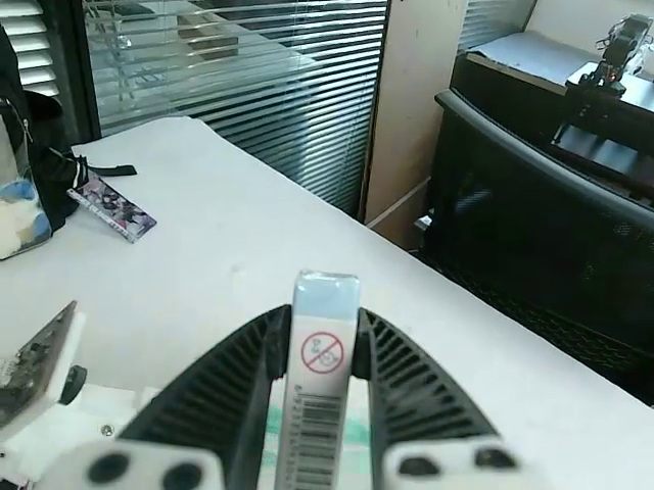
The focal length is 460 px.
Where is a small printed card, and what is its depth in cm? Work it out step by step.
Position in the image: (112, 207)
Endpoints: (84, 186), (144, 233)
Apparent size = √((144 − 84)² + (233 − 186)²) = 76 px
True size ≈ 9.2 cm
Depth = focal length × true size ÷ apparent size = 460 × 9.2 ÷ 76 = 55.7 cm
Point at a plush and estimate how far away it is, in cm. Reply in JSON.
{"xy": [22, 205], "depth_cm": 49.6}
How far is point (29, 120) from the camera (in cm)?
47.6
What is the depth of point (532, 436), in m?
0.46
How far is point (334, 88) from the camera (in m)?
1.17
